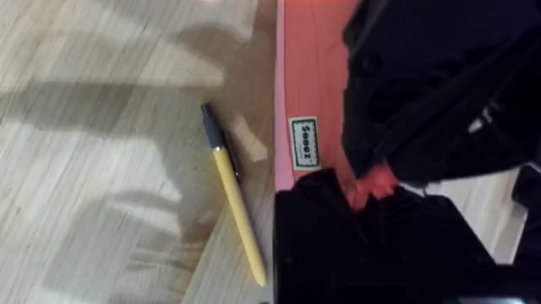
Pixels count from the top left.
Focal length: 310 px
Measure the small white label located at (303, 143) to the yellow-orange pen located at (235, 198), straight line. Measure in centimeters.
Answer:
approx. 6.8 centimeters
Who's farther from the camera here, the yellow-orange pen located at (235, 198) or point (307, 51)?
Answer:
the yellow-orange pen located at (235, 198)
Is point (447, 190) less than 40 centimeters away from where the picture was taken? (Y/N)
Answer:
Y
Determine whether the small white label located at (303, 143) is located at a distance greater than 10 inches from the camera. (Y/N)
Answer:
N
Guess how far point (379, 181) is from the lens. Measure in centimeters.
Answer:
approx. 13.6 centimeters
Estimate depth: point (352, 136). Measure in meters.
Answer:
approx. 0.158 meters
